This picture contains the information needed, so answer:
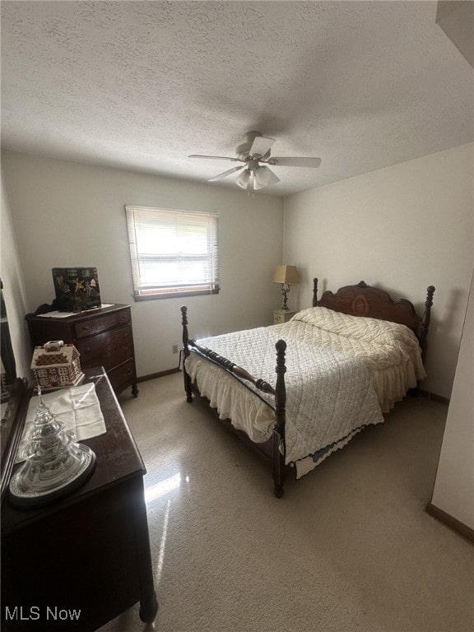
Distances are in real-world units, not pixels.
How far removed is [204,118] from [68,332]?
195cm

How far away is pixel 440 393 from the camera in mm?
2701

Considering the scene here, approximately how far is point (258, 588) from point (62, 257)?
3.04 metres

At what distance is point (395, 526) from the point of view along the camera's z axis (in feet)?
4.85

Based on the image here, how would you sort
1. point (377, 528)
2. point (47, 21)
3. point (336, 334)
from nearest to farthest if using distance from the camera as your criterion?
1. point (47, 21)
2. point (377, 528)
3. point (336, 334)

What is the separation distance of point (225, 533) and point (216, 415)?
0.98 m

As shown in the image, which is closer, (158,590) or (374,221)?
(158,590)

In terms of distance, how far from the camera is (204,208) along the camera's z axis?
3.40m

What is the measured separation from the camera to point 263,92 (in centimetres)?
150

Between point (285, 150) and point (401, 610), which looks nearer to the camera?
point (401, 610)

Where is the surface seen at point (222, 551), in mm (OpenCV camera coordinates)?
(-78, 1274, 1364)

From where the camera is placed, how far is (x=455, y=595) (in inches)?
46.2

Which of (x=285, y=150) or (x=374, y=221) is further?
(x=374, y=221)

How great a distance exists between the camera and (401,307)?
9.00 ft

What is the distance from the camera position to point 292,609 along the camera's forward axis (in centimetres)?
114

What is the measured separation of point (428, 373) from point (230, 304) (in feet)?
8.50

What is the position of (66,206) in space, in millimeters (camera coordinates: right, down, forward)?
(-1737, -1109, 2568)

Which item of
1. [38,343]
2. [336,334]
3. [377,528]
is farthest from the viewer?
[336,334]

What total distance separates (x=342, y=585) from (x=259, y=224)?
383cm

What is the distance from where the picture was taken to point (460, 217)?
236 cm

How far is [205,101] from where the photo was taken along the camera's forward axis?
159 centimetres

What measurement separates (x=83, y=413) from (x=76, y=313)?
53.8 inches

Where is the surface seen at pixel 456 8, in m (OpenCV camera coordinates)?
(0.77, -1.07, 0.88)
